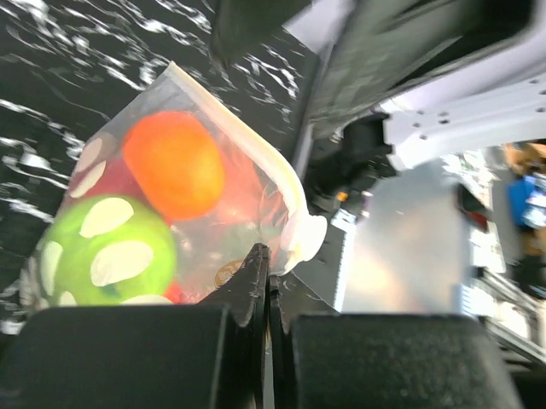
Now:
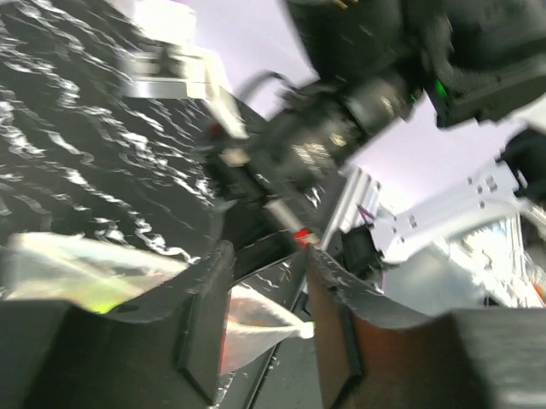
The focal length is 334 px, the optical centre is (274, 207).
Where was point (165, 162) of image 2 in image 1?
[82, 40]
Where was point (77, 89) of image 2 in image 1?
out of view
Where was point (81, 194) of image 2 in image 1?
out of view
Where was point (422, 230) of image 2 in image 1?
[445, 130]
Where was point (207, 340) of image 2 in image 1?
on the gripper
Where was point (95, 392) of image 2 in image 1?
on the gripper
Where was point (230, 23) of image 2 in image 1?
out of view
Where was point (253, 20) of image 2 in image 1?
out of view
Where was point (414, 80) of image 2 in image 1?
moved
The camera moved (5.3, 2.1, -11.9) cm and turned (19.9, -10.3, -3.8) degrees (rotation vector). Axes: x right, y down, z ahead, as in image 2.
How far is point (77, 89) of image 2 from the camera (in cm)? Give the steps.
Match in image 1: out of view, so can't triangulate
Depth by eye ≈ 58.1 cm
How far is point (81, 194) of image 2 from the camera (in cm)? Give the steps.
Match in image 1: out of view, so can't triangulate
Depth by eye ≈ 49.3 cm
